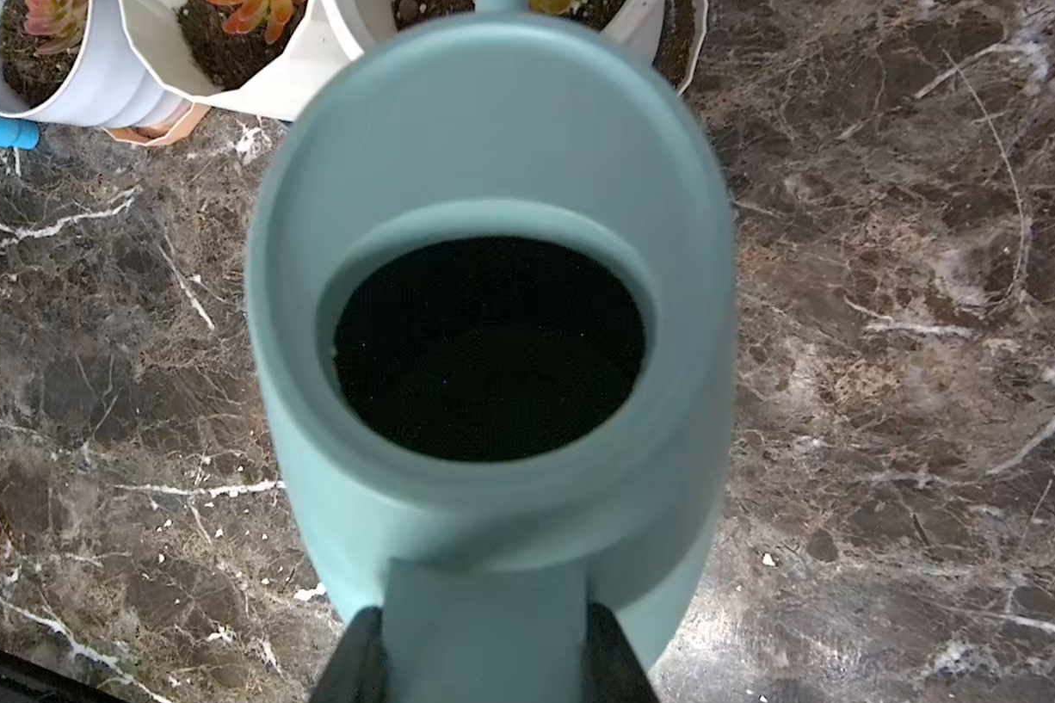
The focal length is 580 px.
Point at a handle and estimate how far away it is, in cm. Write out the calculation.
Location: (485, 634)
Endpoints: (389, 679), (581, 680)
Span in pixels = sqrt((581 - 389)**2 + (680 - 679)**2) = 192 px
Physical span ~ 2.4 cm
Depth = focal length * physical span / span in pixels = 580 * 2.4 / 192 = 7.2 cm
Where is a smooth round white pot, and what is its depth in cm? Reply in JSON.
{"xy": [107, 93], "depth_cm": 37.8}
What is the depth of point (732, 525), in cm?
34.8
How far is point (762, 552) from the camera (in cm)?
34.3
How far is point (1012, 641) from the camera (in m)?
0.305
